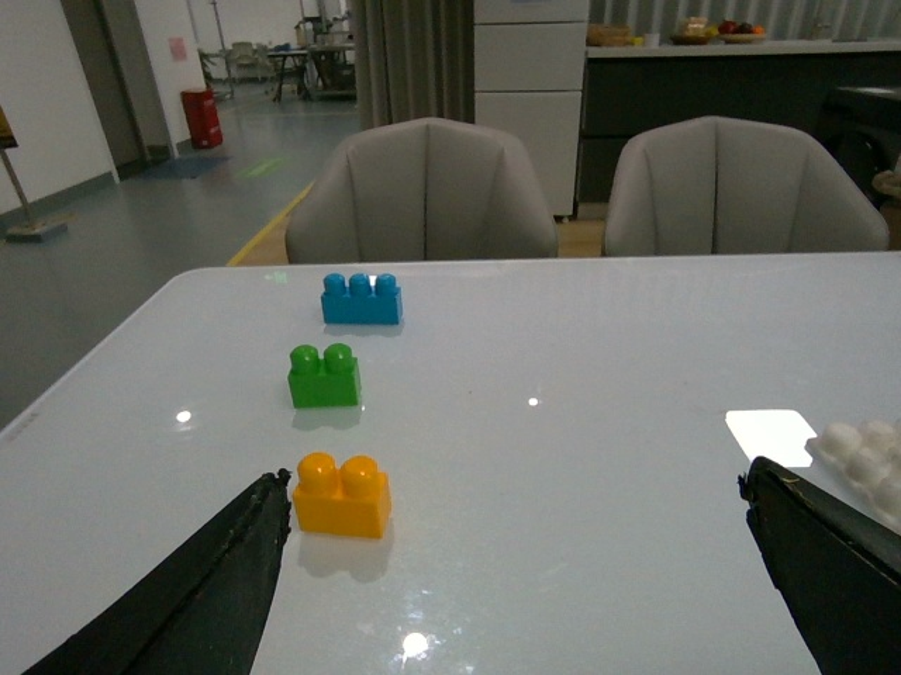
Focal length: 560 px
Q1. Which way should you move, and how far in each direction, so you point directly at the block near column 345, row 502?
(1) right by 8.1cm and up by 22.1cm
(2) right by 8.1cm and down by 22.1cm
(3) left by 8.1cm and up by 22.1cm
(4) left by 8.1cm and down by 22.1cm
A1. 4

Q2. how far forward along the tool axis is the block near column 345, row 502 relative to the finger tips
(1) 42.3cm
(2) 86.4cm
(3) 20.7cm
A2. 3

